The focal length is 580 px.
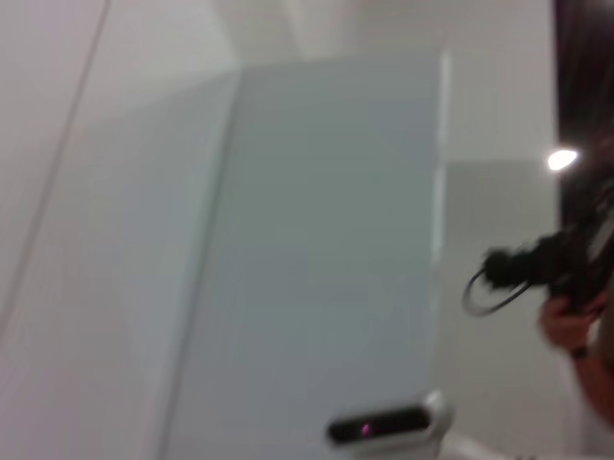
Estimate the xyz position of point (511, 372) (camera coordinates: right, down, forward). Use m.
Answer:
(0.628, 0.417, 1.755)

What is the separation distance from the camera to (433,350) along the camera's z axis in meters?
0.846

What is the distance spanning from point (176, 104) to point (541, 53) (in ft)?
5.639

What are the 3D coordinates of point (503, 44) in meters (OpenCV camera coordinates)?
(0.765, -0.713, 2.229)

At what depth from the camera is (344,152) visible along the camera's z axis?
1016 mm

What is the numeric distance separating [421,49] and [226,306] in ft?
1.892

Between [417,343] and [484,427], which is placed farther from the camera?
[484,427]

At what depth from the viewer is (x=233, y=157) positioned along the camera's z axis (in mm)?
1076

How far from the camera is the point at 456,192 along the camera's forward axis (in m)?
2.031

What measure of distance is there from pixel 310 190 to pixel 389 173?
138mm

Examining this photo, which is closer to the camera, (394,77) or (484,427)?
(394,77)

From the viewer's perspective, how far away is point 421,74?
1.039 m

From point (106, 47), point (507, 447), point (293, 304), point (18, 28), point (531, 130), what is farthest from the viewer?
point (531, 130)

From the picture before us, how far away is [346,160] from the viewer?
1009 millimetres

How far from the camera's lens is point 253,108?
1.110m

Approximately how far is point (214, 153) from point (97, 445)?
1.717 feet

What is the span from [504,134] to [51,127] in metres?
1.748

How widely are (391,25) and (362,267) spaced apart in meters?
1.773

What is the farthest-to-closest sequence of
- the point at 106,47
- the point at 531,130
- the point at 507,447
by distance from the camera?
the point at 531,130 > the point at 507,447 > the point at 106,47

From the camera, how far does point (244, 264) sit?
38.57 inches

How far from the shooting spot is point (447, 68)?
1048 mm

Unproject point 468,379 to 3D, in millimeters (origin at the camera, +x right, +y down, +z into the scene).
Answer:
(507, 443, 1777)

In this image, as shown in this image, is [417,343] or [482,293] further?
[482,293]
